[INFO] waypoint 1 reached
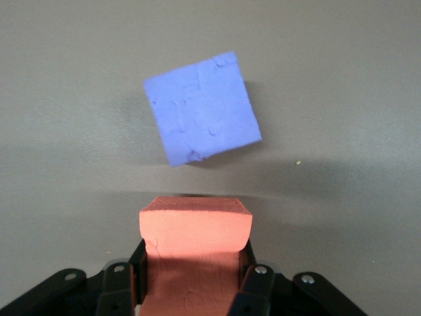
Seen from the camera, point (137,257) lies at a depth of 0.129m.
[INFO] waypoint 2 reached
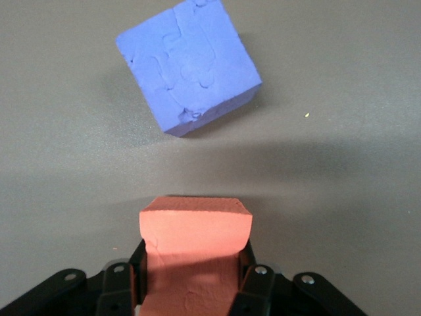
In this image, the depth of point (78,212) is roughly 0.200m.
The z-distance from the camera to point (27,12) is 0.192m.
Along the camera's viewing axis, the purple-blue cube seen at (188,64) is 0.137m out.
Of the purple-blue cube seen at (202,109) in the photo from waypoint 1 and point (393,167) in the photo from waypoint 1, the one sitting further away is point (393,167) in the photo from waypoint 1.
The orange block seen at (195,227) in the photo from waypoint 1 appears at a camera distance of 0.133m.
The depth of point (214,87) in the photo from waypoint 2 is 0.137m.
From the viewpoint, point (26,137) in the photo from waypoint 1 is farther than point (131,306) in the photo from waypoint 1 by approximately 0.133m.
